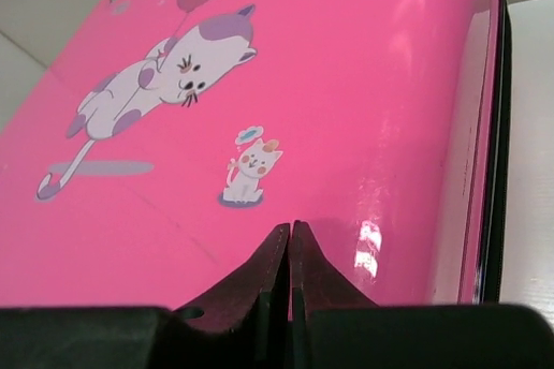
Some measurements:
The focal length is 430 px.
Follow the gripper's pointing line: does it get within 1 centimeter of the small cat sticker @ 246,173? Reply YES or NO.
NO

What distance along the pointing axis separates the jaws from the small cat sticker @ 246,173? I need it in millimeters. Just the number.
46

